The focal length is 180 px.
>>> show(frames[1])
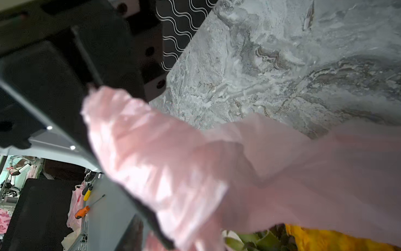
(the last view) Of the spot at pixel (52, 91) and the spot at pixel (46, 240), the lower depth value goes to the spot at pixel (52, 91).
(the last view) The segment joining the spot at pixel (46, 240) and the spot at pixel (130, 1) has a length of 148.5 cm.
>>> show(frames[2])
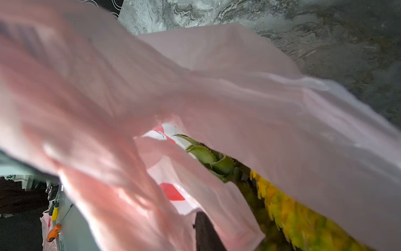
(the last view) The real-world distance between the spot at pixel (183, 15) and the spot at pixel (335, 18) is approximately 24.4 cm.
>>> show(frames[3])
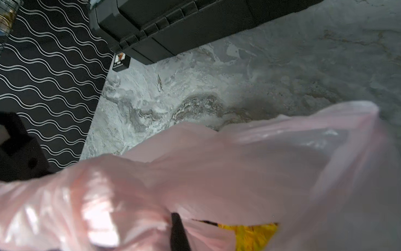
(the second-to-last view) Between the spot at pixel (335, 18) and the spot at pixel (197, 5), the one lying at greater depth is the spot at pixel (197, 5).
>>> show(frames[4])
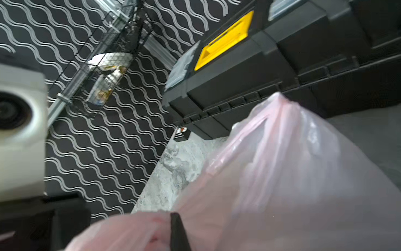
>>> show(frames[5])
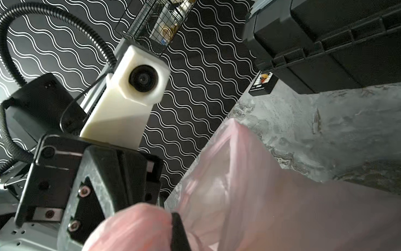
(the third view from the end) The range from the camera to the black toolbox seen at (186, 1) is 27.5 cm.
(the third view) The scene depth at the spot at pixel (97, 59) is 62.9 cm.
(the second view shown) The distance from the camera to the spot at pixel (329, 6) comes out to 23.0 cm.
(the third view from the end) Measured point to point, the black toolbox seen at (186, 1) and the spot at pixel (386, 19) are 24.7 cm apart.
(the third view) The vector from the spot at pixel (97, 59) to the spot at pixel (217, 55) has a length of 50.3 cm.
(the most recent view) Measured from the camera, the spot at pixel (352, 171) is 26.9 cm away.
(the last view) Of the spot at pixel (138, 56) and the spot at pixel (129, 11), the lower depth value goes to the spot at pixel (138, 56).
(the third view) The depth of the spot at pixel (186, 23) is 31.3 cm.
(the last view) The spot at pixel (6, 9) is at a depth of 41.3 cm.
